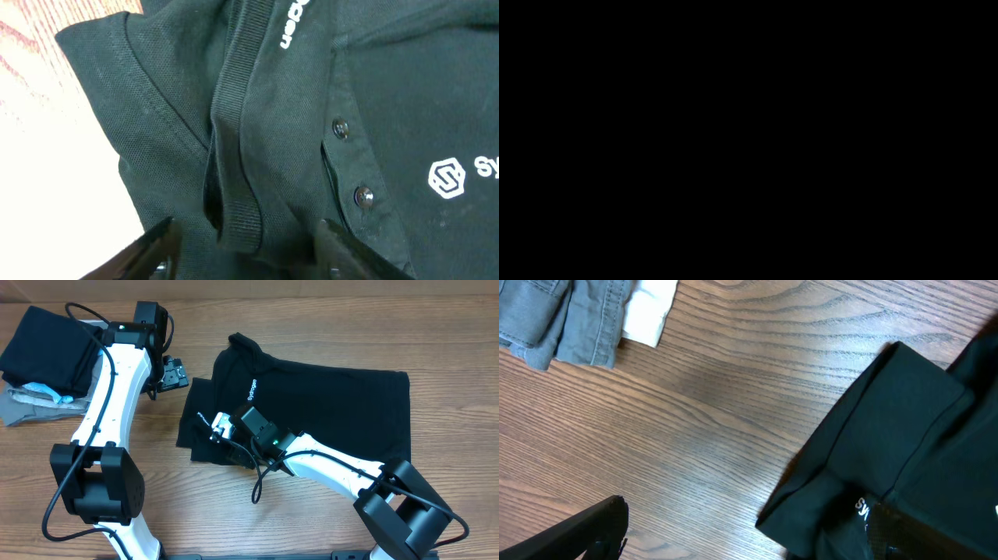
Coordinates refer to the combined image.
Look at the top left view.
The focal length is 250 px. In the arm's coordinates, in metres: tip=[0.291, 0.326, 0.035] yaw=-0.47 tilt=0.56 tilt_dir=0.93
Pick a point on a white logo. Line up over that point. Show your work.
White logo: pixel (445, 178)
Where the gripper would land: (244, 226)
Gap right in the image ≈ 0.118 m
Gap up in the image ≈ 0.019 m
Image right, in the arm's axes = (cos(yaw), sin(yaw)) = (cos(-0.47), sin(-0.47)) = (0.892, -0.453)
Image up, in the arm's axes = (-sin(yaw), cos(yaw)) = (0.453, 0.892)
Move = gap right × image right + gap up × image up = 0.118 × (0.892, -0.453) + 0.019 × (0.453, 0.892) = (0.114, -0.037) m
New position = tip + move = (0.291, 0.326) + (0.114, -0.037) = (0.405, 0.289) m
Distance to move = √(0.114² + (-0.037)²) = 0.120 m
Lined up before the move (within 0.02 m)? 0.120 ≥ 0.02, so no
